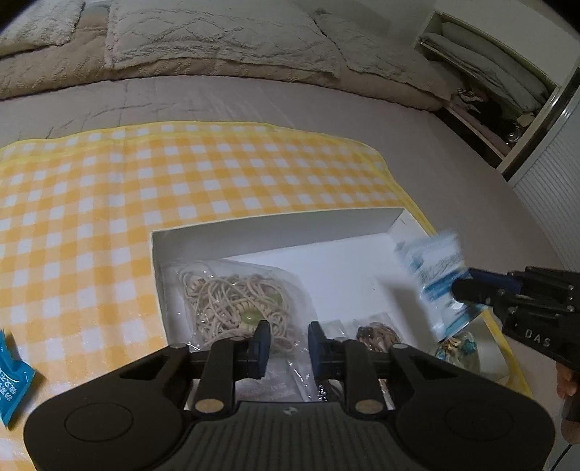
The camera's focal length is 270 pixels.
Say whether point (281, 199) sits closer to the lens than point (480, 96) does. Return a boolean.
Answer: true
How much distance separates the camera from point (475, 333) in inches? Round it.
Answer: 11 inches
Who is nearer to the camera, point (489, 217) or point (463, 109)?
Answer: point (489, 217)
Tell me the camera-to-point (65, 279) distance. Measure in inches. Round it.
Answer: 7 inches
